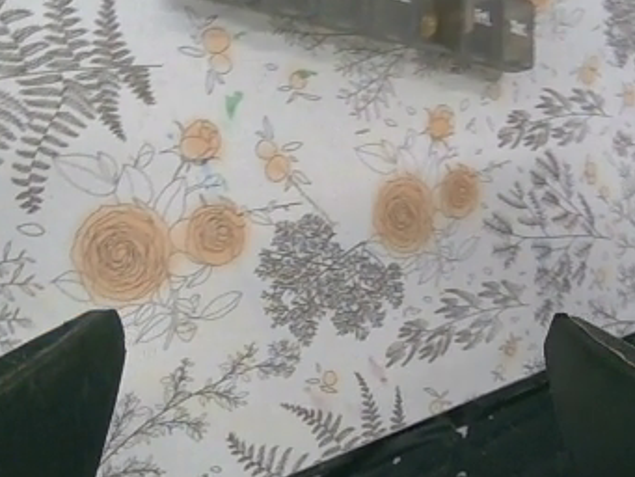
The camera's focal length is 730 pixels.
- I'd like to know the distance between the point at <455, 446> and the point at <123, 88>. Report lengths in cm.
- Best guess: 25 centimetres.
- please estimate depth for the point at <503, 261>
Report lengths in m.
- The depth is 0.41 metres.
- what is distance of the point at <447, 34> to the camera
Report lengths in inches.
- Approximately 14 inches.
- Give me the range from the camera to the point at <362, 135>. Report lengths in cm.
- I'd say 36 centimetres.
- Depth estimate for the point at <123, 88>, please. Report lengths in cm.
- It's roughly 29 centimetres from the lens.
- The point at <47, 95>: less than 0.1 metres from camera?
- no
